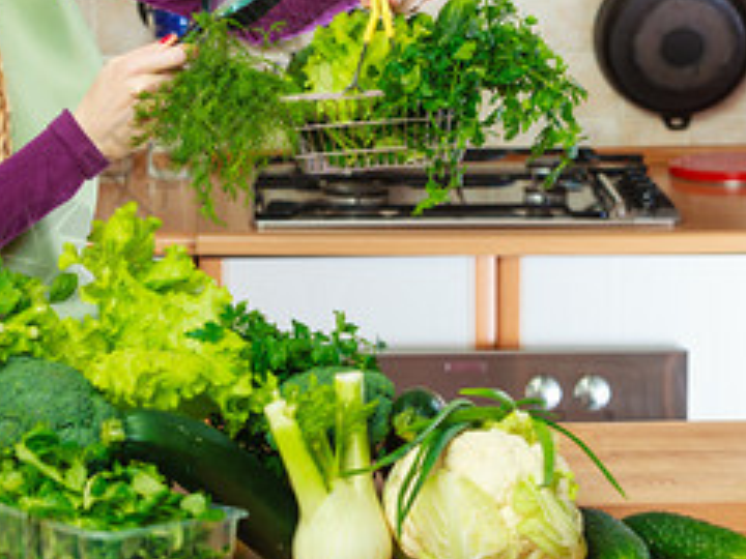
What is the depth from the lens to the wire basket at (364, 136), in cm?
172.0
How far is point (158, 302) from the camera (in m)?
1.583
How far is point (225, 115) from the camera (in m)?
1.698
